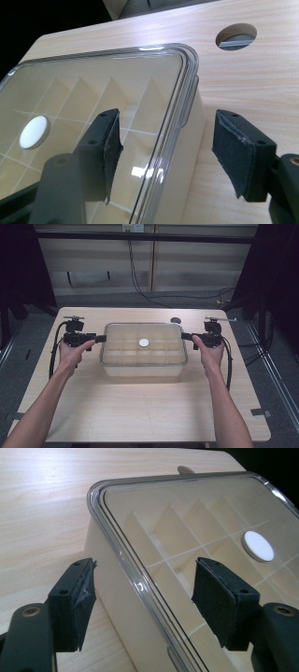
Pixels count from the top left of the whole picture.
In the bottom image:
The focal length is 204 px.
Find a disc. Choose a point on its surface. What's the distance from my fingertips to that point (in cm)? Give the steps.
Where the fingertips would meet: pixel (142, 573), depth ≈ 11.4 cm
Disc: pixel (258, 546), depth ≈ 19.9 cm
Ahead = object depth - fingertip depth = 19.9 - 11.4 = 8.5 cm
Right of the fingertips ≈ 12.2 cm
Down from the fingertips ≈ -2.1 cm
Distance = sqrt(ahead^2 + right^2 + down^2) = sqrt(8.5^2 + 12.2^2 + (-2.1)^2) = 15.0 cm
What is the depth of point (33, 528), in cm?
21.4
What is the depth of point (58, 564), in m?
0.204
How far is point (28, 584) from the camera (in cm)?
18.3
